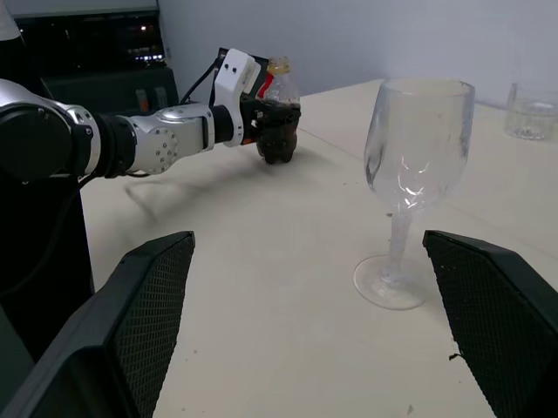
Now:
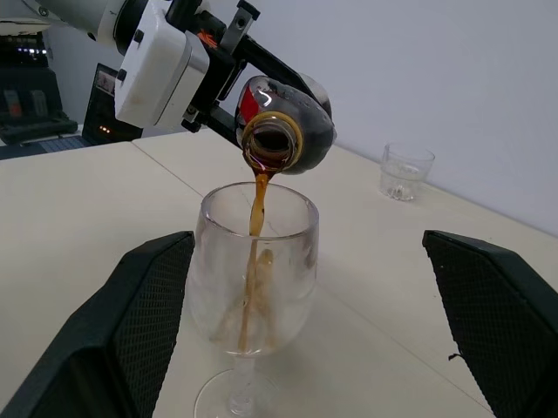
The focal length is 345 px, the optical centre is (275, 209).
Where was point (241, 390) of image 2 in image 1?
[390, 270]
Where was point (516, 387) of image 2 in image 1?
on the gripper
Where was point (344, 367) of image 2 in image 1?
hidden
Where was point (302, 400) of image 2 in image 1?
hidden
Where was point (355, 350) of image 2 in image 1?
hidden
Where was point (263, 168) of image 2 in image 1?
moved
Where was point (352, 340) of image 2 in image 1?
hidden
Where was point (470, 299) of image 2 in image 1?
on the gripper
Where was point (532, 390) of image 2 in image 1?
on the gripper
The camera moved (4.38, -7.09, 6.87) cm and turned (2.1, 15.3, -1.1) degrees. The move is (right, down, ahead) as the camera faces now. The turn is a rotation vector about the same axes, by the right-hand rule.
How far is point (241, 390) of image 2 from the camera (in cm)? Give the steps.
Same point in image 1: (390, 270)
Lens distortion: small
Corrected for the turn = (390, 270) rotated by (-2.1, -15.3, 1.1) degrees = (293, 281)
Parallax in y = 281 - 390 = -109 px
Pixels from centre = 281 - 209 = 72 px
Depth = (focal length * move down - pixels from centre * move ahead) / parallax = (345 * (-7.09) - 72 * 6.87) / (-109) = (-2446.05 - 494.64) / (-109) = -2940.69 / (-109) = 27.0 cm
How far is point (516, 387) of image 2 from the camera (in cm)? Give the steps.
Same point in image 1: it moves with the camera, so can't triangulate
Estimated depth ≈ 6.5 cm
